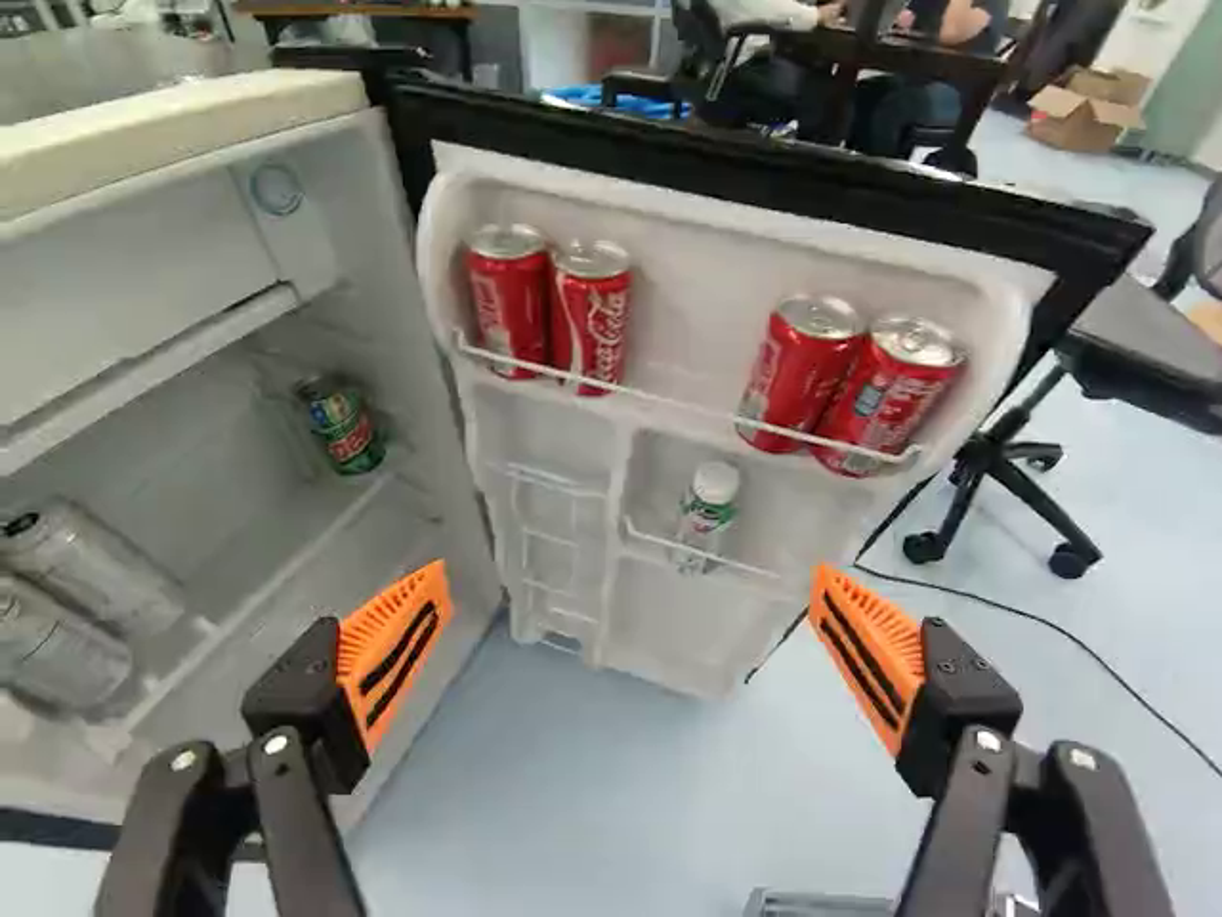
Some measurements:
- closest to cam between the green-and-red can at [340, 421] and the fridge at [226, 239]?
- the fridge
- What's farther from the viewpoint: the white cap at [715, 482] or the red can at [812, 339]?
- the white cap
